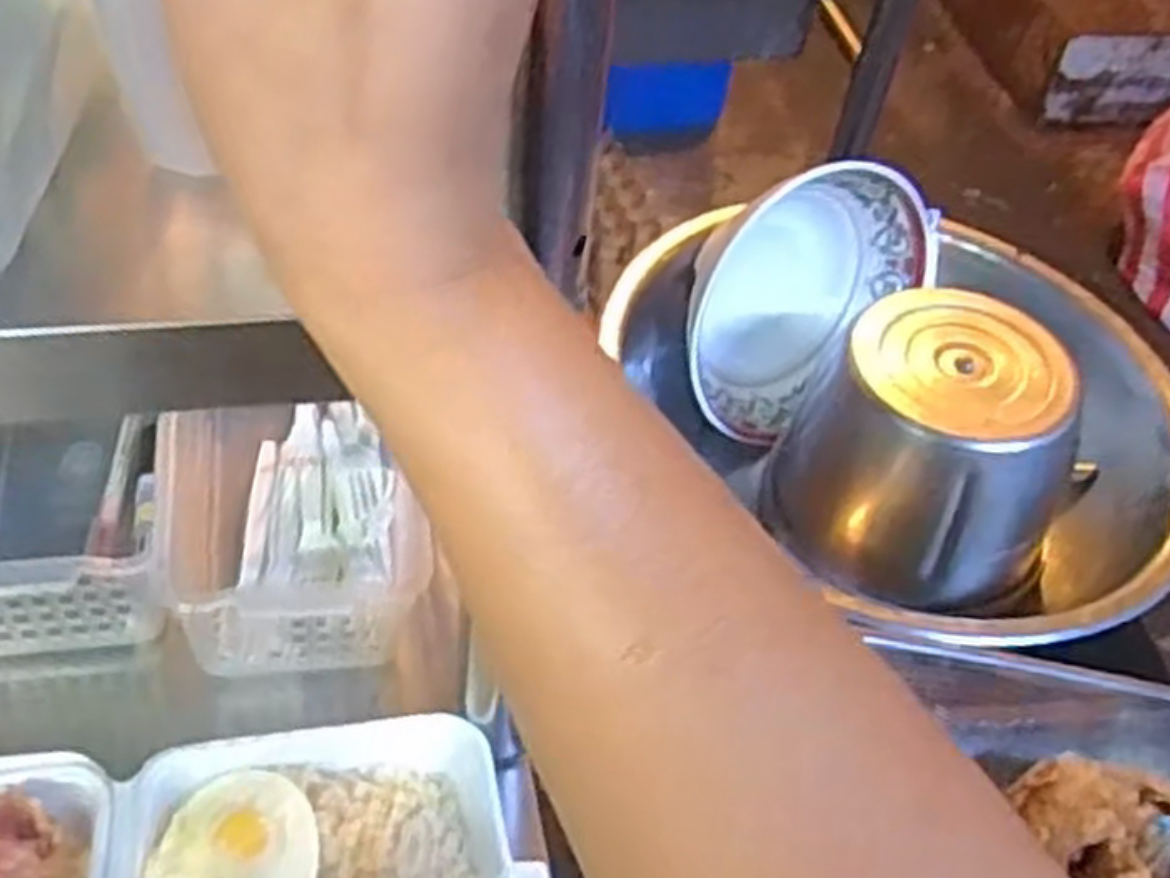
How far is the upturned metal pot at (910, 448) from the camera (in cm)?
78.1
